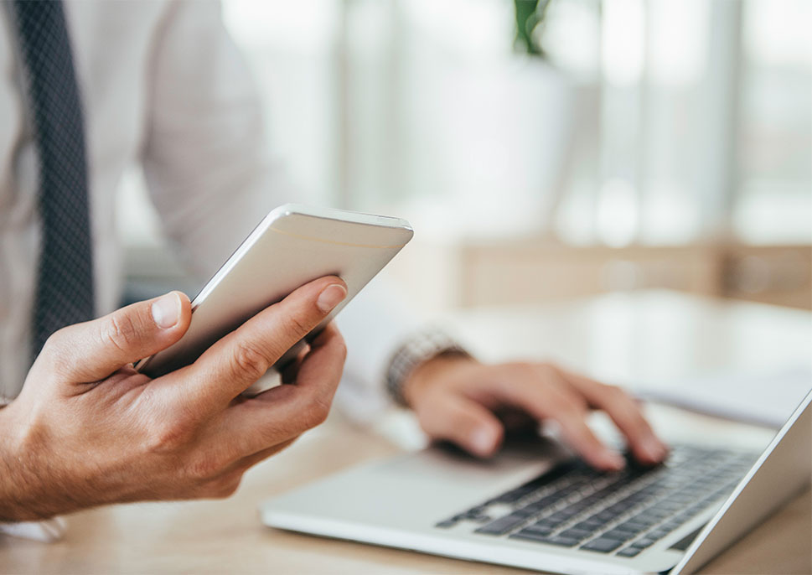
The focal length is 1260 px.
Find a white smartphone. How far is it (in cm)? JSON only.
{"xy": [284, 271], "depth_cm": 56.7}
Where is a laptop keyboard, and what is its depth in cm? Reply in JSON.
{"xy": [612, 503], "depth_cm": 71.2}
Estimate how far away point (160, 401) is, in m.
0.585
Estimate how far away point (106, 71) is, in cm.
102.3
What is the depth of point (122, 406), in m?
0.589
